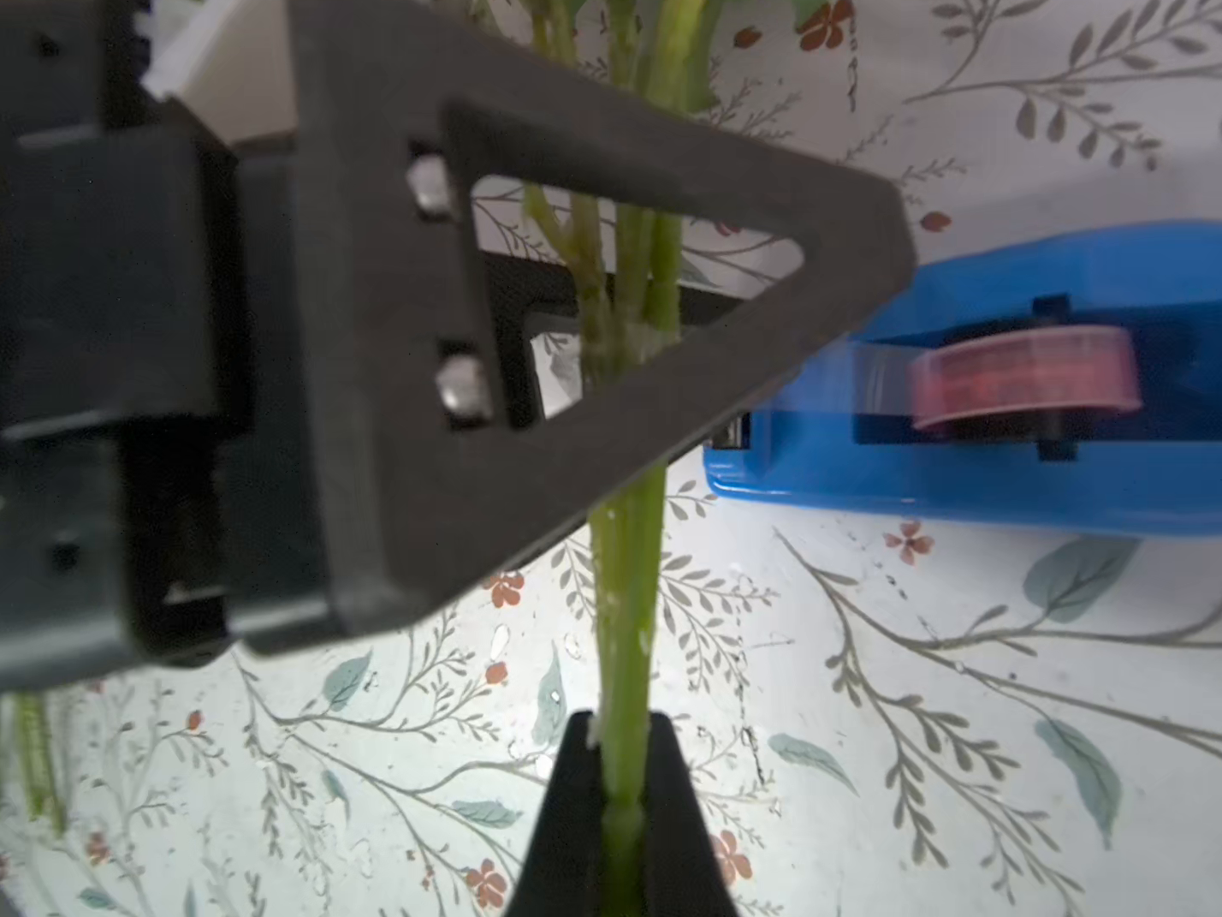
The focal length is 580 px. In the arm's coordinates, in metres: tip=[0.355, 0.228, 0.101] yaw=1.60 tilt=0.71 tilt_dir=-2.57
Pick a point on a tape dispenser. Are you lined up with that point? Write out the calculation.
Tape dispenser: pixel (1138, 490)
Going straight down, the gripper lands at: (738, 639)
Offset right in the image ≈ 0.083 m
Offset up in the image ≈ 0.041 m
Image right, in the arm's axes = (cos(yaw), sin(yaw)) = (cos(1.60), sin(1.60)) = (-0.029, 1.000)
Image up, in the arm's axes = (-sin(yaw), cos(yaw)) = (-1.000, -0.029)
Move = offset right × image right + offset up × image up = 0.083 × (-0.029, 1.000) + 0.041 × (-1.000, -0.029) = (-0.043, 0.082) m
Target = tip + move = (0.355, 0.228) + (-0.043, 0.082) = (0.312, 0.310) m
Length of the move = √((-0.043)² + 0.082²) = 0.093 m
Lined up (within 0.02 m)? 0.093 ≥ 0.02, so no
